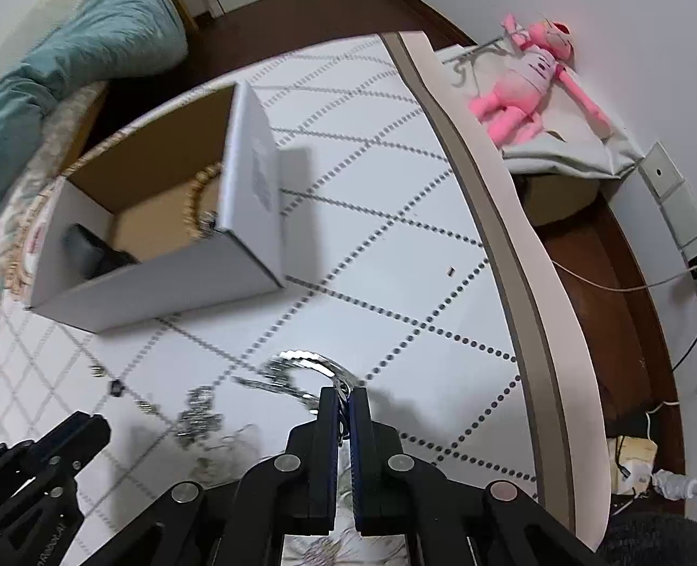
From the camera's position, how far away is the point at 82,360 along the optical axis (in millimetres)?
206

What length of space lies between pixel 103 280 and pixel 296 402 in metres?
0.12

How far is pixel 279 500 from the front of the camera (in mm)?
59

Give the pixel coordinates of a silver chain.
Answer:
(302, 369)

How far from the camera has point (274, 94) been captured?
0.885 feet

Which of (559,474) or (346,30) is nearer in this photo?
(559,474)

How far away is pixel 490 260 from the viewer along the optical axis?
0.594 feet

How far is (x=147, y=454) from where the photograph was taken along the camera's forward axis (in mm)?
170

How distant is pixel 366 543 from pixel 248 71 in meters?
0.42

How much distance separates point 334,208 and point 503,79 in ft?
1.90

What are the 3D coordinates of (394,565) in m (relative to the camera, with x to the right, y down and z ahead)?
(0.026, 0.149, 0.128)

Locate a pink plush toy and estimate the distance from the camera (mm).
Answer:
[527,93], 502 mm

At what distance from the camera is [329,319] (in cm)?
18.4

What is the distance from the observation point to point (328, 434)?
0.08 meters

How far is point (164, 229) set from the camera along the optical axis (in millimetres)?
229

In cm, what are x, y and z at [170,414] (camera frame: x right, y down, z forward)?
(-11.4, 8.2, 17.8)

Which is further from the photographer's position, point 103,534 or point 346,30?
point 346,30

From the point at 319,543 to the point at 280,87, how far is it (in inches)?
14.08

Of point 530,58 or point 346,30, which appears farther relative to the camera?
point 346,30
